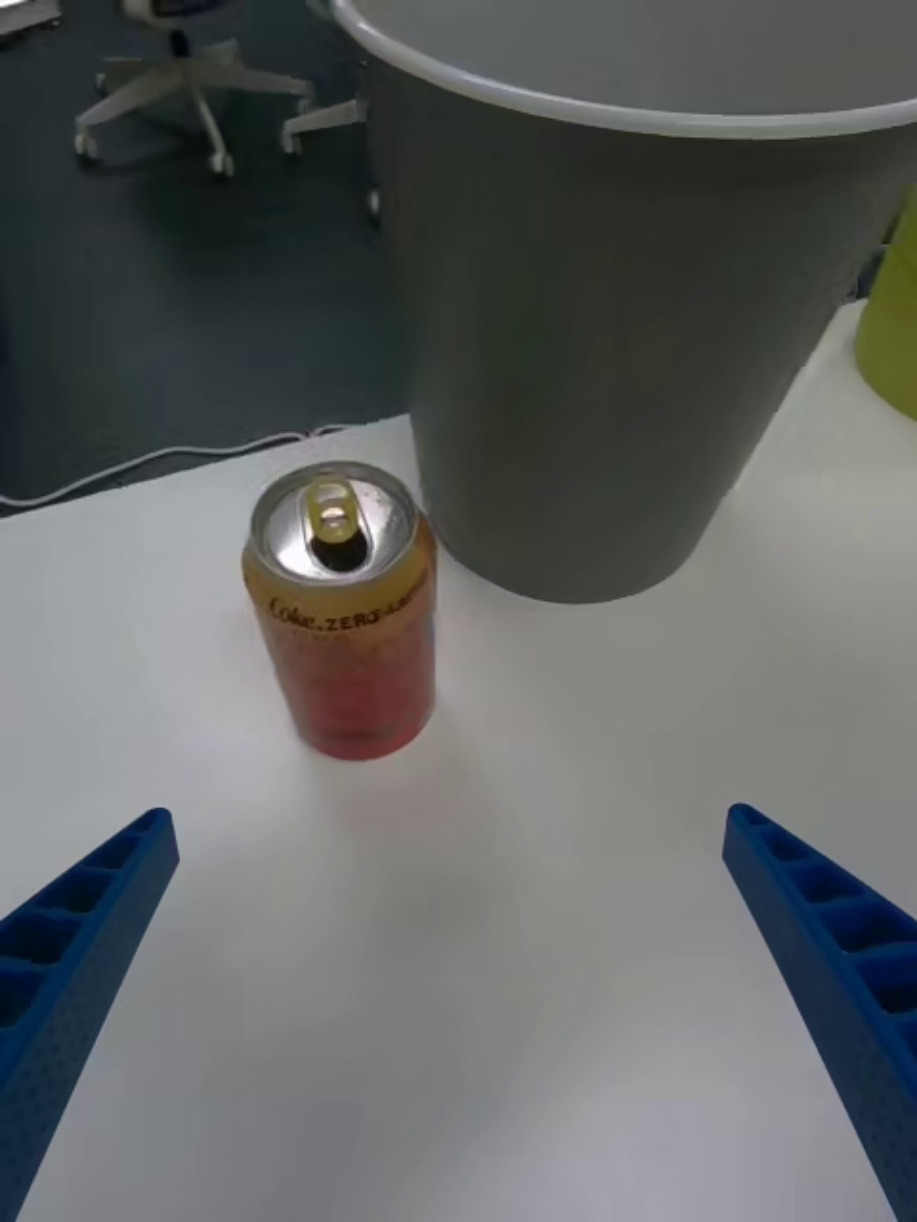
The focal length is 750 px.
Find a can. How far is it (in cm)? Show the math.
Location: (339, 623)
Edges: (255, 611), (434, 611)
Apparent size = 434 - 255 = 179 px
Real size ≈ 6.1 cm
Distance = focal length · real size / apparent size = 750 · 6.1 / 179 = 25.6 cm
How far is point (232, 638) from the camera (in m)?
0.360
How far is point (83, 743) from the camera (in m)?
0.327
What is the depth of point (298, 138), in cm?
212.5
